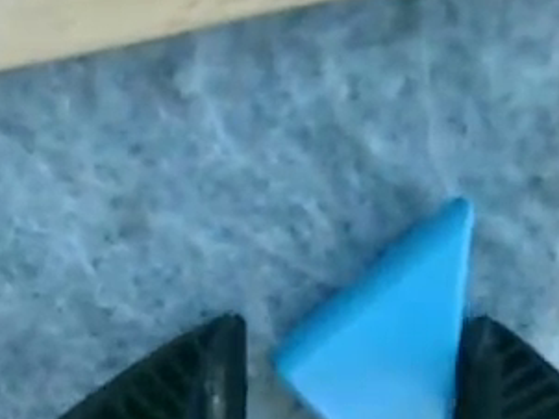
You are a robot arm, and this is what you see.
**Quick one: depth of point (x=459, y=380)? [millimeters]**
~111 millimeters

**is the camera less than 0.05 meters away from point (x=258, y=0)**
No

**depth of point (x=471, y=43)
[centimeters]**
~10.7 centimeters

